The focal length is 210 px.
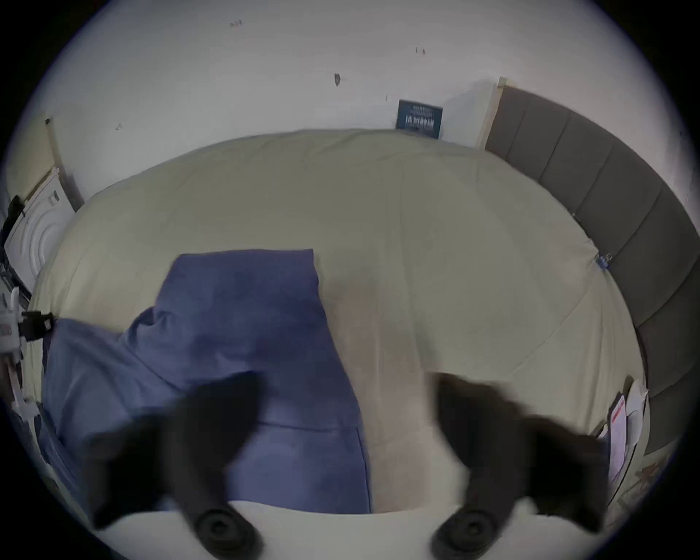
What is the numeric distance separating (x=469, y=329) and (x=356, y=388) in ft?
0.359

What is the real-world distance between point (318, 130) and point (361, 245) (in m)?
0.569

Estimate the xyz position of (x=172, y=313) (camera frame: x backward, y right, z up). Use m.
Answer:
(-0.181, -0.207, -0.039)

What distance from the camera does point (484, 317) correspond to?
16.7cm

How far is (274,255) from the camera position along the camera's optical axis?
22.8cm

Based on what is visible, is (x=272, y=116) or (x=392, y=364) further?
(x=272, y=116)

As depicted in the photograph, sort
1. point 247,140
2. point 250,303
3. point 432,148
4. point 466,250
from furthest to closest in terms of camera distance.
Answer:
point 247,140
point 432,148
point 466,250
point 250,303

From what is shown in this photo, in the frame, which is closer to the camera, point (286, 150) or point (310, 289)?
point (310, 289)

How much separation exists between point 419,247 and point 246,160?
0.422m

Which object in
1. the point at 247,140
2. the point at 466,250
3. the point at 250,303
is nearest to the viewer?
the point at 250,303

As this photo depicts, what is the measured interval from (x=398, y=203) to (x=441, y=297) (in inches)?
5.93

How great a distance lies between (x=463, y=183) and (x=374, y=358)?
14.02 inches

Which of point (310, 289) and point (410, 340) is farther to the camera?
point (310, 289)

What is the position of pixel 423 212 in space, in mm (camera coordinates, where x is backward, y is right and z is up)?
(-255, 98, 90)

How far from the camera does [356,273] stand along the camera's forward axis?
192 millimetres

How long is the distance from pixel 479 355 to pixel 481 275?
0.299 feet

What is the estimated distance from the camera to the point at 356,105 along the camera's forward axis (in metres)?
0.541

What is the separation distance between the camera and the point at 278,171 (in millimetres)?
326

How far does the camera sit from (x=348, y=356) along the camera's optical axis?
0.484ft

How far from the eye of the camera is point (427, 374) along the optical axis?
139 millimetres

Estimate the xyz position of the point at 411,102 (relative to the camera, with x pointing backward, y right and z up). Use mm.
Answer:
(-530, 216, 627)

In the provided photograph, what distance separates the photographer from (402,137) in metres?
0.510

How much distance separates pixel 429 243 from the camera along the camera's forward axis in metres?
0.220
